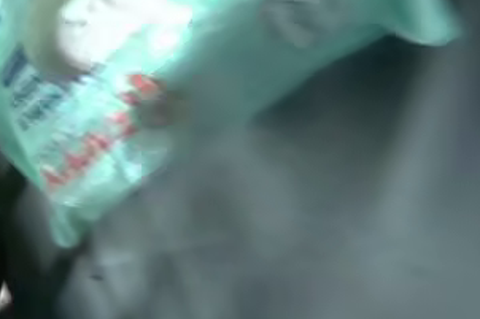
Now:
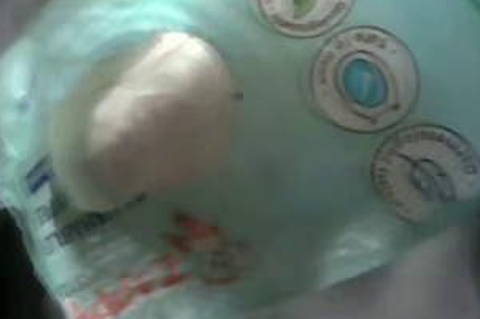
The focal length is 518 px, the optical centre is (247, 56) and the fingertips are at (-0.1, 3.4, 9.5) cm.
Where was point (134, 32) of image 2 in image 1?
out of view
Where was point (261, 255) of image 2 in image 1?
[196, 96]
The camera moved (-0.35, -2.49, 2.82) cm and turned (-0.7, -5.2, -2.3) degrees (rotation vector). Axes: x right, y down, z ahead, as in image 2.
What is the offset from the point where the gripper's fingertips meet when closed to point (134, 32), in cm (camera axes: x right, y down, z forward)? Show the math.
Same point in image 1: out of view, so can't triangulate
Depth by eye: about 8.9 cm
Right of the camera = (x - centre x) * depth / focal length = (134 - 247) * 8.9 / 518 = -1.9 cm
Down from the camera = (y - centre y) * depth / focal length = (32 - 56) * 8.9 / 518 = -0.4 cm
Offset = (right, down, depth) - fingertips = (-1.9, -0.4, 8.9) - (-0.1, 3.4, 9.5) = (-1.8, -3.8, -0.6) cm
Between the fingers? no
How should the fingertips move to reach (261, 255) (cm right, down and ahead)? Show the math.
Same point in image 1: (196, 96)
Lens distortion: small
Corrected for the turn = (196, 96) rotated by (0.7, 5.2, 2.3) degrees = (242, 88)
Disparity in y = 88 - 255 = -167 px
Pixels from centre = 88 - 56 = 32 px
Depth = (focal length * move down - pixels from centre * move ahead) / disparity = (518 * (-2.49) - 32 * 2.82) / (-167) = (-1289.82 - 90.24) / (-167) = -1380.06 / (-167) = 8.3 cm
Right of the camera = (x - centre x) * depth / focal length = (261 - 247) * 8.3 / 518 = 0.2 cm
Down from the camera = (y - centre y) * depth / focal length = (255 - 56) * 8.3 / 518 = 3.2 cm
Offset = (right, down, depth) - fingertips = (0.2, 3.2, 8.3) - (-0.1, 3.4, 9.5) = (0.3, -0.2, -1.2) cm
Between the fingers? yes
